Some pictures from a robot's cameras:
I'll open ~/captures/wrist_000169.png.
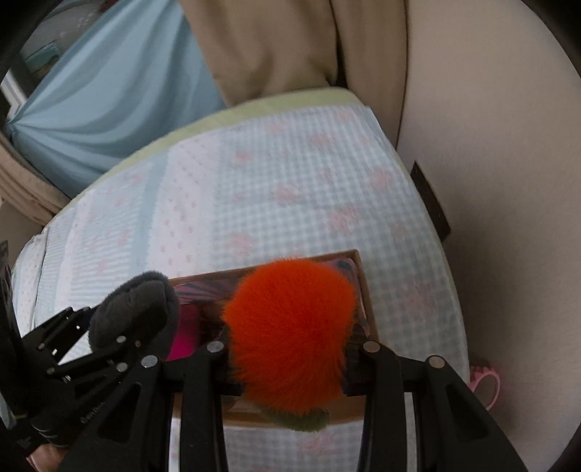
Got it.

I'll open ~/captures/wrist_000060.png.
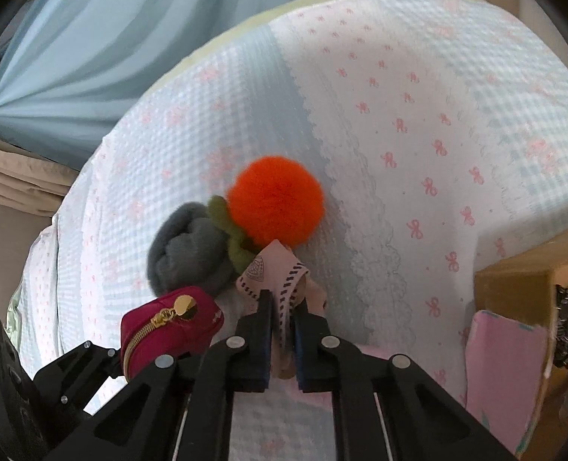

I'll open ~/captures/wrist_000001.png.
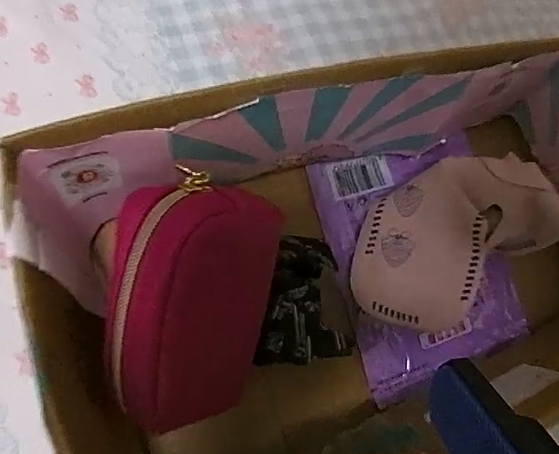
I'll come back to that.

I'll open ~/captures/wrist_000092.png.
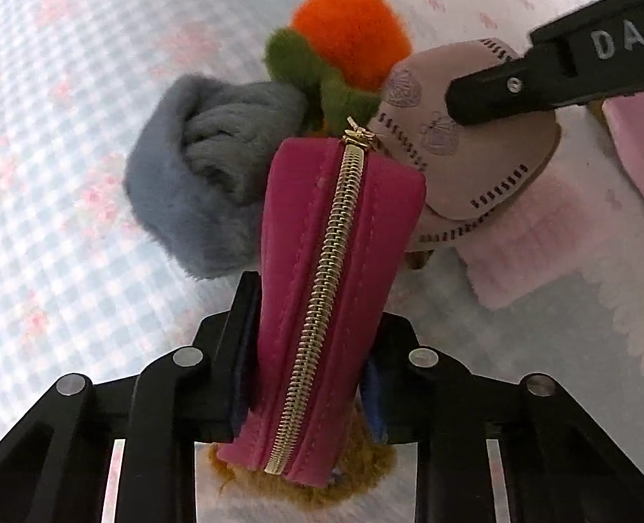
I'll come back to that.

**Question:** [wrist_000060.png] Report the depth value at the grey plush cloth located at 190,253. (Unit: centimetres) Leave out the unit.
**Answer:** 16

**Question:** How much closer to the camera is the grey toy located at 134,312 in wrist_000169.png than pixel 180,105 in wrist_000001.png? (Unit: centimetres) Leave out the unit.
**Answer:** 6

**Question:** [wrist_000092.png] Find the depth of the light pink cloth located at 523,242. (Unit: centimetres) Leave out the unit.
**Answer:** 15

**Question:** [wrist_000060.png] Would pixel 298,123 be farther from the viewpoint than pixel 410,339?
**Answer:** Yes

